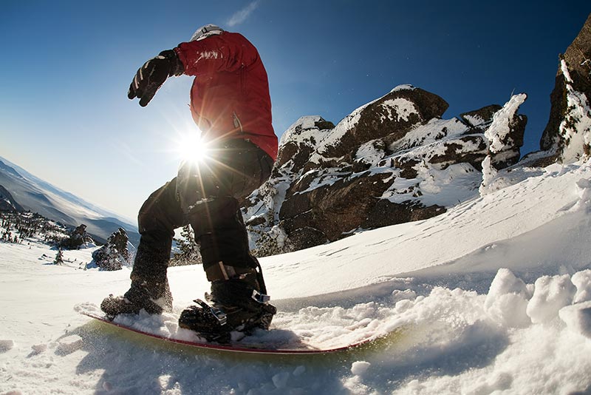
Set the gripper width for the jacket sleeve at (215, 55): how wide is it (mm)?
My estimate is 166 mm.

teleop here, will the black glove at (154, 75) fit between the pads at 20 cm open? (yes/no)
Yes

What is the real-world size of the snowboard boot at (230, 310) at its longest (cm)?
About 34.4 cm.

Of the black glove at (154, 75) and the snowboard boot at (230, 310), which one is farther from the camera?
The black glove is further.

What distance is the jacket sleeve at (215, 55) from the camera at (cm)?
About 168.4 cm from the camera.

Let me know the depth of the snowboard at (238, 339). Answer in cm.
The snowboard at (238, 339) sits about 127.3 cm away.

